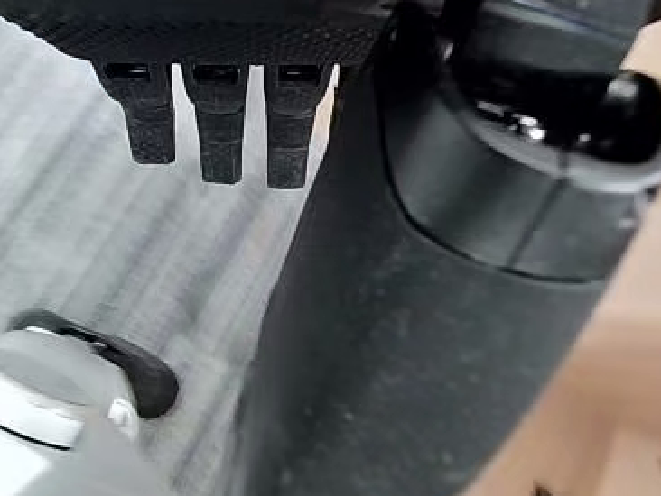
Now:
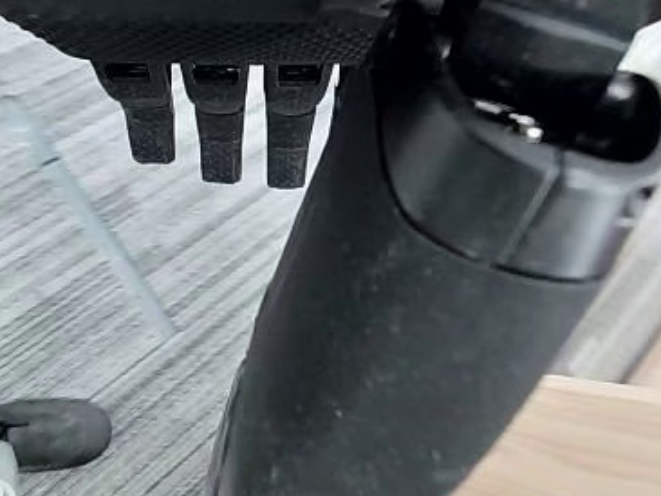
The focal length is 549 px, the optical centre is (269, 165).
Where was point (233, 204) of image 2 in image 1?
out of view
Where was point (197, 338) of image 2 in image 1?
hidden
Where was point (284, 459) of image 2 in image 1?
on the gripper
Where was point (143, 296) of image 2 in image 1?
hidden
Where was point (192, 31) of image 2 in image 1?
on the gripper
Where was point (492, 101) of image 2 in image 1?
on the gripper
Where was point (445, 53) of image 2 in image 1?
on the gripper
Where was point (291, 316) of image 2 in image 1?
on the gripper
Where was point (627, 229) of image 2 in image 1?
on the gripper
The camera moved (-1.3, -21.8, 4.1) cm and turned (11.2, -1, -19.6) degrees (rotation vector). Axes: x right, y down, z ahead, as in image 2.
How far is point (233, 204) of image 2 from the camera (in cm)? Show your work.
Same point in image 1: out of view, so can't triangulate
Depth by eye ≈ 70.7 cm
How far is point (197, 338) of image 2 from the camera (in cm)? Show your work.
Same point in image 1: hidden, so can't triangulate
Depth by eye ≈ 65.3 cm
